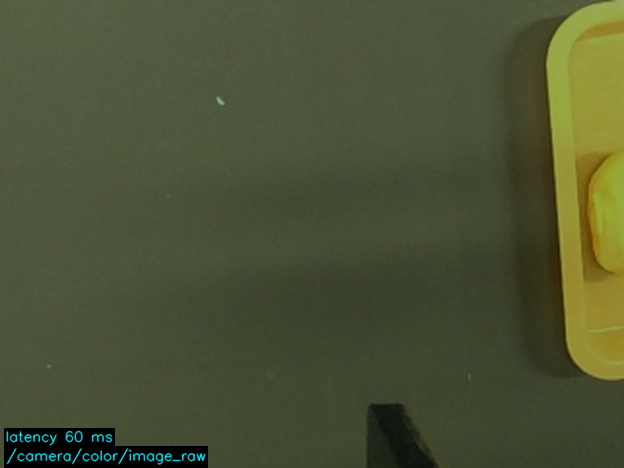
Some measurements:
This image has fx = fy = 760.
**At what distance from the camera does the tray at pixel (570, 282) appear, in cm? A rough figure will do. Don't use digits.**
Fifty-six centimetres.

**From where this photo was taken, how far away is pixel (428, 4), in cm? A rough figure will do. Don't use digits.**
Fifty-one centimetres.

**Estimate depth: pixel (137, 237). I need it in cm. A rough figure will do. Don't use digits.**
Fifty-two centimetres.

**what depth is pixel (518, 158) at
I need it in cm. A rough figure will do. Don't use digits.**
Fifty-five centimetres.

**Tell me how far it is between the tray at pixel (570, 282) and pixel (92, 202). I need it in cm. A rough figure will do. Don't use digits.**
Thirty-four centimetres.

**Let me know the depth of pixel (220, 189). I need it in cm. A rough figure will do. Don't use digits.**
Fifty-two centimetres.

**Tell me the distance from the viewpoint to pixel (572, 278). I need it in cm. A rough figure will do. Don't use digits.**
Fifty-six centimetres.

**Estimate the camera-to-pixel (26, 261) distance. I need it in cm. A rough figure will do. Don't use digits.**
Fifty-one centimetres.

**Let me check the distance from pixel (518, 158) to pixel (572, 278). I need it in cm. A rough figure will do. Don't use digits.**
Nine centimetres.

